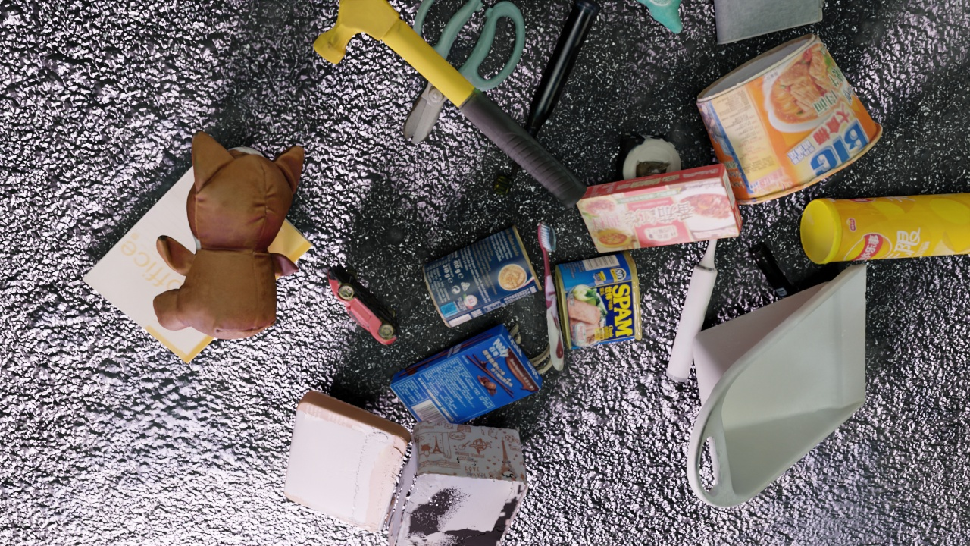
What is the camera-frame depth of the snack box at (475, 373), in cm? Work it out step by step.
Opposite edges: (407, 409), (525, 355)
True size across the line of sight ≈ 14.8 cm
Size in pixels = √((525 - 407)² + (409 - 355)²) = 130 px
Focal length ≈ 700 px
Distance = focal length · true size / size in pixels = 700 · 14.8 / 130 = 79.7 cm
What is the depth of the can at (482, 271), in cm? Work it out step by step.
Opposite edges: (431, 299), (528, 257)
True size across the line of sight ≈ 11.4 cm
Size in pixels = √((528 - 431)² + (299 - 257)²) = 106 px
Distance = focal length · true size / size in pixels = 700 · 11.4 / 106 = 75.3 cm
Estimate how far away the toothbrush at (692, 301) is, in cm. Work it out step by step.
Opposite edges: (714, 239), (675, 381)
True size across the line of sight ≈ 16.9 cm
Size in pixels = √((714 - 675)² + (381 - 239)²) = 147 px
Distance = focal length · true size / size in pixels = 700 · 16.9 / 147 = 80.5 cm
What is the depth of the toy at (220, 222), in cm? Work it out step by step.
Opposite edges: (212, 137), (212, 337)
True size across the line of sight ≈ 19.9 cm
Size in pixels = 337 - 137 = 200 px
Distance = focal length · true size / size in pixels = 700 · 19.9 / 200 = 69.6 cm
